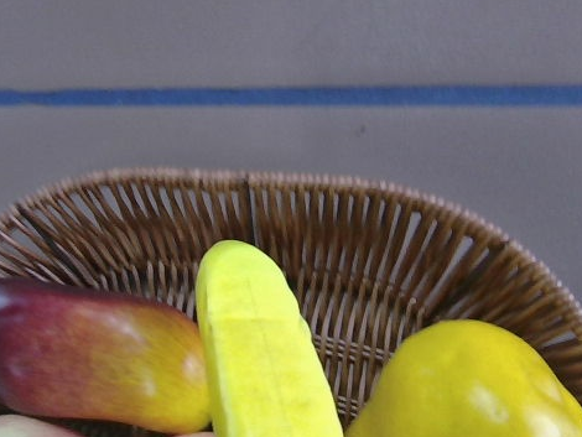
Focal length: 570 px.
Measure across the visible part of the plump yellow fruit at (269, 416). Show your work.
Real size ≈ 2.8 cm
Opposite edges: (214, 426), (333, 405)
Size in pixels = √((333 - 214)² + (426 - 405)²) = 121 px
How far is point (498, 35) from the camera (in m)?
0.272
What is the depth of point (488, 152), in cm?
26.7
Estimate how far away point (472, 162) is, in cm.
26.8
